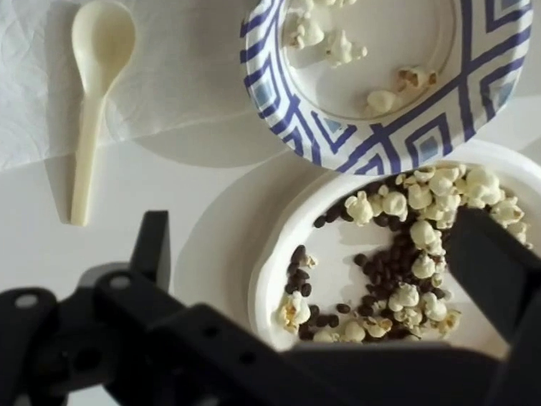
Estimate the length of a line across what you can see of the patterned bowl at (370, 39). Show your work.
Real size ≈ 14.6 cm
Endpoints: (244, 39), (528, 39)
Apparent size = 528 - 244 = 284 px
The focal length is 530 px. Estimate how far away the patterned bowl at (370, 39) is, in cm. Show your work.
Distance = focal length * real size / apparent size = 530 * 14.6 / 284 = 27.2 cm
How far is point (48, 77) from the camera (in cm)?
30.9
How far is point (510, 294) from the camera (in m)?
0.13
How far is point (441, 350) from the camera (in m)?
0.10
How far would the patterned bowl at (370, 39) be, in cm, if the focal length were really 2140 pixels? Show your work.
Distance = focal length * real size / apparent size = 2140 * 14.6 / 284 = 110.0 cm
